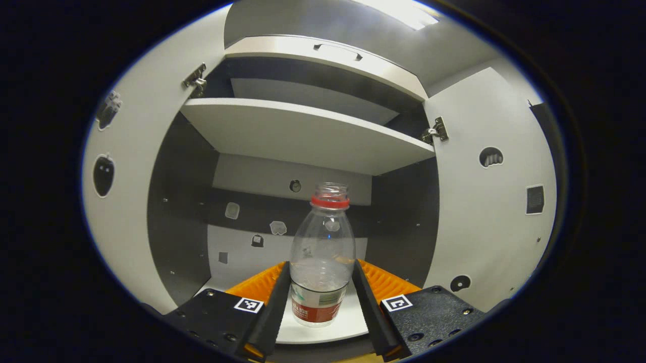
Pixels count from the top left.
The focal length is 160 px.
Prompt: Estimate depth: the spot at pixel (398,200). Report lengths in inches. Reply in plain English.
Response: The distance between the lens and the spot at pixel (398,200) is 15.0 in.

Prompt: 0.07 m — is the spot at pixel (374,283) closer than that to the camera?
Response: no

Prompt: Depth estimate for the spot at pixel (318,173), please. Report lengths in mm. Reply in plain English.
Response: From the viewpoint of this photo, the spot at pixel (318,173) is 462 mm away.

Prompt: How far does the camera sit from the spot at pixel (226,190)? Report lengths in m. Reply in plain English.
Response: The spot at pixel (226,190) appears at a camera distance of 0.397 m.

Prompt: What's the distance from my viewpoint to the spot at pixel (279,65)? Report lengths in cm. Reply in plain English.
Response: Relative to the camera, the spot at pixel (279,65) sits at a depth of 24.0 cm.

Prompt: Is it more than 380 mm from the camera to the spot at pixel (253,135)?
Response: no

